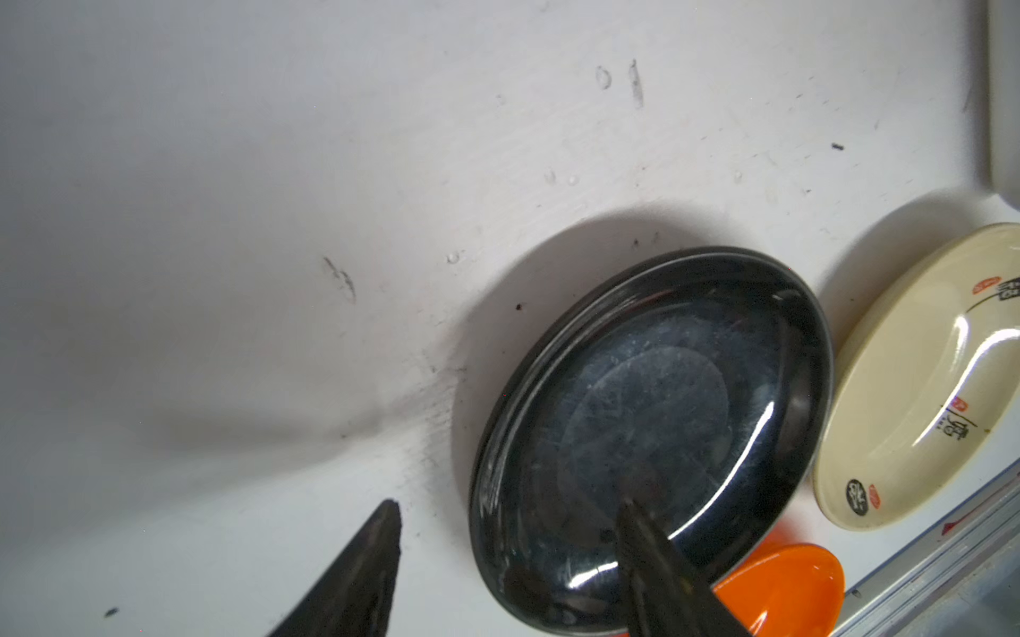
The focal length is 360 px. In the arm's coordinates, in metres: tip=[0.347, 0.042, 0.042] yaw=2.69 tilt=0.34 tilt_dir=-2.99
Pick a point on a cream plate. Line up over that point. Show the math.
Cream plate: at (929, 354)
Going straight down, the gripper lands at: (490, 475)
Offset right in the image ≈ 0.236 m
Offset up in the image ≈ 0.004 m
Image right, in the arm's axes = (cos(yaw), sin(yaw)) = (cos(2.69), sin(2.69)) = (-0.900, 0.436)
Image up, in the arm's axes = (-sin(yaw), cos(yaw)) = (-0.436, -0.900)
Move = offset right × image right + offset up × image up = 0.236 × (-0.900, 0.436) + 0.004 × (-0.436, -0.900) = (-0.214, 0.099) m
New position = tip + move = (0.347, 0.042) + (-0.214, 0.099) = (0.133, 0.141) m
Distance to move = √((-0.214)² + 0.099²) = 0.236 m
Lined up already (within 0.02 m)? 0.236 ≥ 0.02, so no
